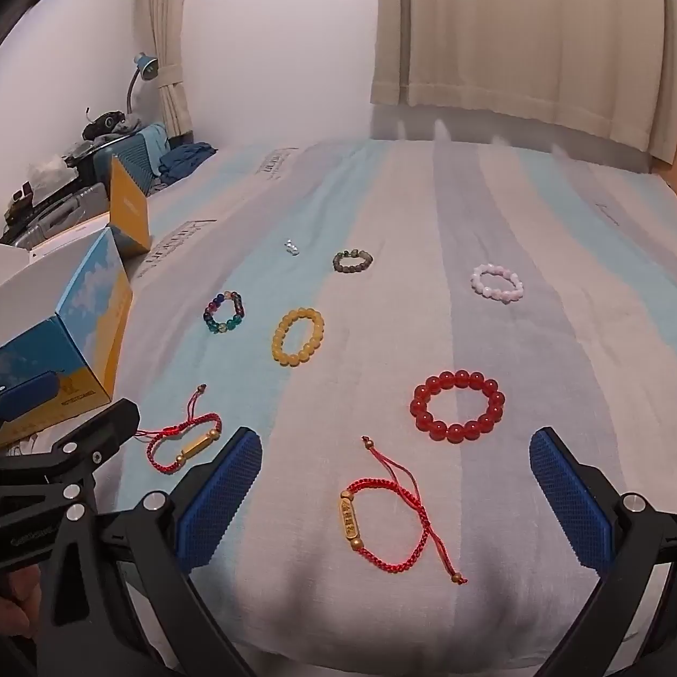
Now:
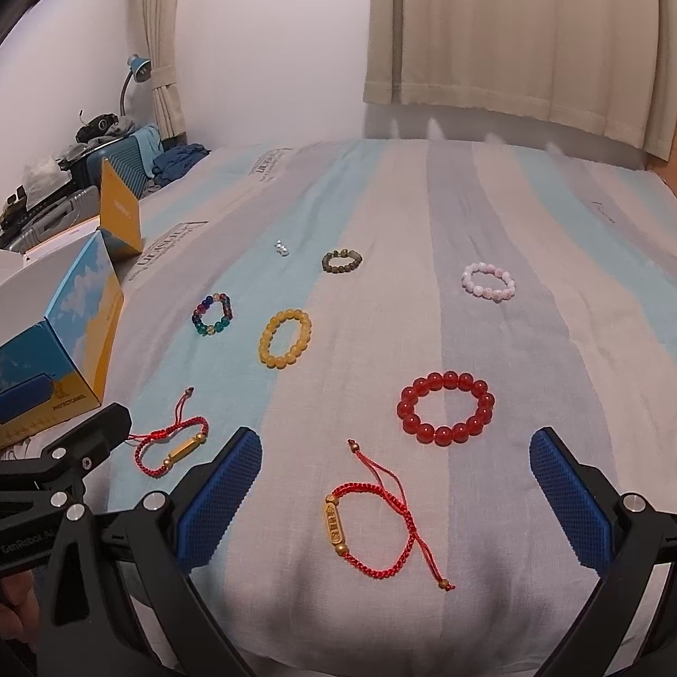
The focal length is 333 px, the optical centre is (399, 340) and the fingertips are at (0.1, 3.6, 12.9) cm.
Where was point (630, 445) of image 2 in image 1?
[634, 437]
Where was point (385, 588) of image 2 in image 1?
[398, 581]
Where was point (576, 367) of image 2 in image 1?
[581, 363]
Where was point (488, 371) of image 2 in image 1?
[496, 368]
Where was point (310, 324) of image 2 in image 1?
[322, 322]
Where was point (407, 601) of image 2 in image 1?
[419, 595]
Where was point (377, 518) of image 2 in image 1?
[391, 512]
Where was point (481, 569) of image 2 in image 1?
[492, 562]
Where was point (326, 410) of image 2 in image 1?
[339, 407]
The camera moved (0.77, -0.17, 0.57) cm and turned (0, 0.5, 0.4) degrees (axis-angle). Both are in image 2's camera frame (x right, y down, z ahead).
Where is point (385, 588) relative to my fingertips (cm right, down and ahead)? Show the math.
Match in image 1: (398, 581)
Lens distortion: too large to triangulate
Depth by eye ≈ 16.0 cm
Right of the camera ≈ -0.9 cm
Down from the camera ≈ 15.0 cm
Offset = (right, down, depth) - fingertips = (-0.9, 15.0, 16.0) - (0.1, 3.6, 12.9) = (-1.0, 11.4, 3.1) cm
If I closed now, would that point be between the fingertips? no
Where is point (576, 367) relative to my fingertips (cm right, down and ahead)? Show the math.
Match in image 1: (581, 363)
Lens distortion: too large to triangulate
Depth by eye ≈ 29.6 cm
Right of the camera ≈ 17.5 cm
Down from the camera ≈ 2.7 cm
Offset = (right, down, depth) - fingertips = (17.5, 2.7, 29.6) - (0.1, 3.6, 12.9) = (17.4, -0.9, 16.7) cm
If I closed now, would that point be between the fingertips? no
